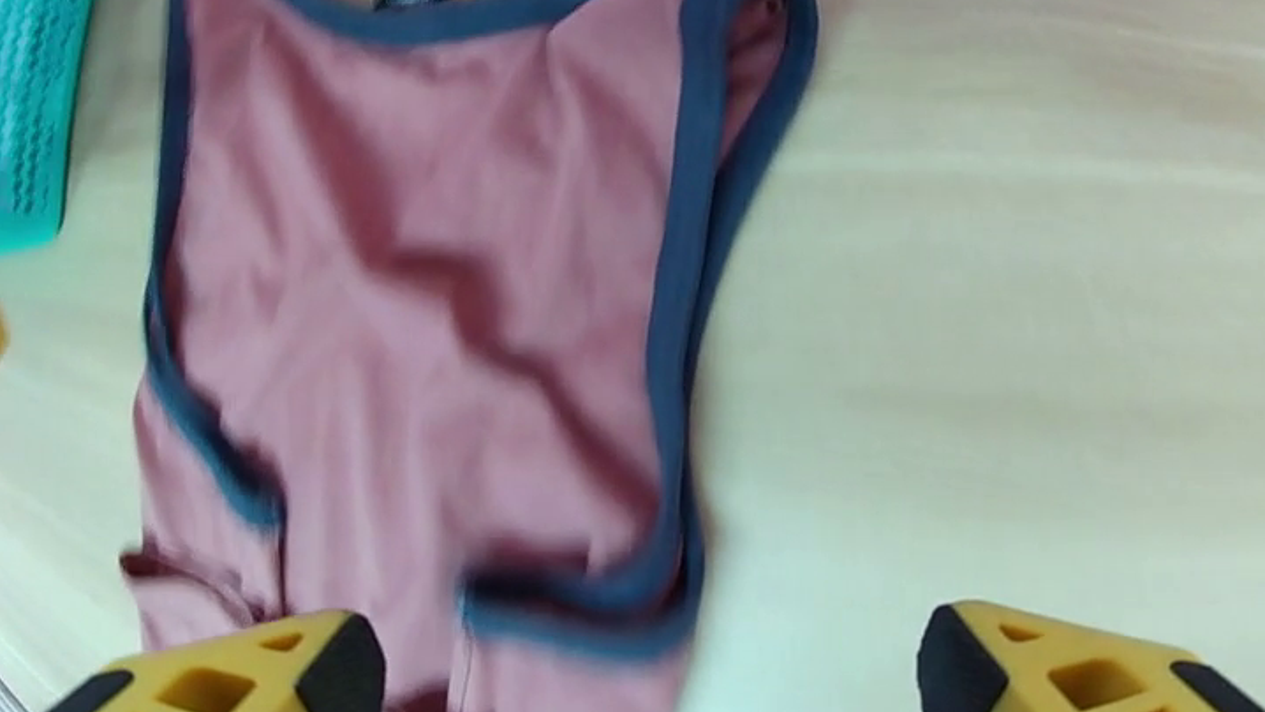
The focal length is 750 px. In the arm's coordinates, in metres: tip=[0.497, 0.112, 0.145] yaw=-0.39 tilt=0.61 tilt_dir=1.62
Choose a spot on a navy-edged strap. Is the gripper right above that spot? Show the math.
Navy-edged strap: at (628, 614)
Spot straight below the gripper: (776, 479)
Offset right in the image ≈ -0.044 m
Offset up in the image ≈ -0.044 m
Image right, in the arm's axes = (cos(yaw), sin(yaw)) = (cos(-0.39), sin(-0.39)) = (0.925, -0.380)
Image up, in the arm's axes = (-sin(yaw), cos(yaw)) = (0.380, 0.925)
Move = offset right × image right + offset up × image up = -0.044 × (0.925, -0.380) + (-0.044) × (0.380, 0.925) = (-0.057, -0.024) m
Goal = tip + move = (0.497, 0.112) + (-0.057, -0.024) = (0.440, 0.088) m
Length of the move = √((-0.057)² + (-0.024)²) = 0.062 m
Lined up (within 0.02 m)? 0.062 ≥ 0.02, so no
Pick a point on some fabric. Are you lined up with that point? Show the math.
Fabric: at (448, 222)
Spot straight below the gripper: (776, 479)
Offset right in the image ≈ -0.112 m
Offset up in the image ≈ 0.084 m
Image right, in the arm's axes = (cos(yaw), sin(yaw)) = (cos(-0.39), sin(-0.39)) = (0.925, -0.380)
Image up, in the arm's axes = (-sin(yaw), cos(yaw)) = (0.380, 0.925)
Move = offset right × image right + offset up × image up = -0.112 × (0.925, -0.380) + 0.084 × (0.380, 0.925) = (-0.072, 0.120) m
Goal = tip + move = (0.497, 0.112) + (-0.072, 0.120) = (0.425, 0.232) m
Length of the move = √((-0.072)² + 0.120²) = 0.140 m
Lined up (within 0.02 m)? 0.140 ≥ 0.02, so no
